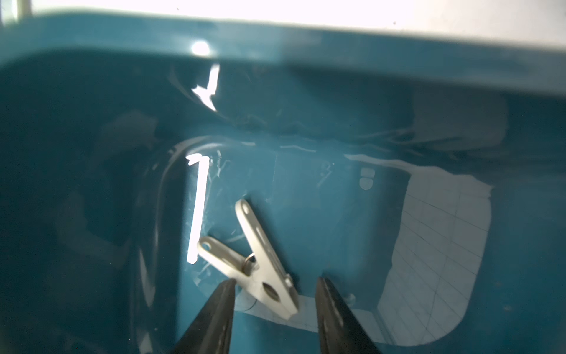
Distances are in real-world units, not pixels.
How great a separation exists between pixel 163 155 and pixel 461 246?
0.15 meters

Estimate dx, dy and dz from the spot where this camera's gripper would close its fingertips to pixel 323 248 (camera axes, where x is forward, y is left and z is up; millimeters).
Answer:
(3, -22, 18)

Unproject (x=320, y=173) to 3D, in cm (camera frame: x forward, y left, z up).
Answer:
(9.4, -2.0, 0.2)

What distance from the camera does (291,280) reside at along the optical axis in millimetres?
97

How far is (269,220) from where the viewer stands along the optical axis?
9.8cm

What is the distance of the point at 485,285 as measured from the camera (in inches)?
3.69

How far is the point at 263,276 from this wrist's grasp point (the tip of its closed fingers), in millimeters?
10

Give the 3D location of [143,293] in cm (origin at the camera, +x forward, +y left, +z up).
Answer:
(10.7, 7.3, -5.9)

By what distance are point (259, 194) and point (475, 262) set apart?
10.7cm

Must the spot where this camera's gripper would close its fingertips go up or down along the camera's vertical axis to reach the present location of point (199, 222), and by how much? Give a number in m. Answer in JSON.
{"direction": "up", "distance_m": 0.029}

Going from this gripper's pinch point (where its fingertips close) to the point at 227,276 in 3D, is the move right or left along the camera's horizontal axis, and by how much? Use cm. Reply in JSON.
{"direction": "left", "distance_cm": 2.6}

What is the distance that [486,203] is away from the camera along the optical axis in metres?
0.09

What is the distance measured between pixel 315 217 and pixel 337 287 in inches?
1.41

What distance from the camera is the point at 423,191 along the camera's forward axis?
92 millimetres

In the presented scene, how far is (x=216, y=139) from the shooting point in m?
0.10

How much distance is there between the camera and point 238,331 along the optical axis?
0.350 ft

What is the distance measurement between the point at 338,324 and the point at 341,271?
0.03 m

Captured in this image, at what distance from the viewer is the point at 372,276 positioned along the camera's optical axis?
3.86 inches

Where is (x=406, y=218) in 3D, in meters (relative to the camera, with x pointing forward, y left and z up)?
(0.094, -0.061, -0.018)

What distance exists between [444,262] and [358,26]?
0.11 m

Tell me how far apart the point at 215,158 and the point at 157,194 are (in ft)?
0.12

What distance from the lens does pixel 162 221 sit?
103 millimetres
